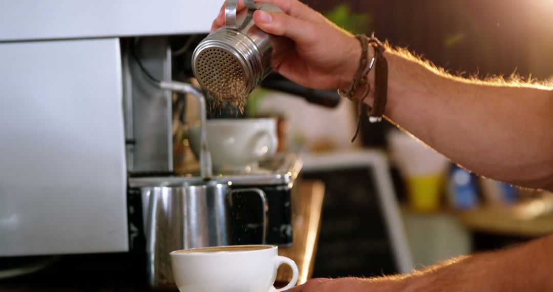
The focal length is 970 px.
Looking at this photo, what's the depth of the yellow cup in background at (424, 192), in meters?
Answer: ~2.481 m
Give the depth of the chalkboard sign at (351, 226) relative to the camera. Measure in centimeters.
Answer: ~245.4 cm
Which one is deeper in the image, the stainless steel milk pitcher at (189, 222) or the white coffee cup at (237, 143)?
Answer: The white coffee cup
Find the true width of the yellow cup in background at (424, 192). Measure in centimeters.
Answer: ~8.8 cm
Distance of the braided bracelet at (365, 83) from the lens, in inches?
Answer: ~42.6 in
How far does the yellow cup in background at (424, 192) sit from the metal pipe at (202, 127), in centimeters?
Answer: ~150.5 cm
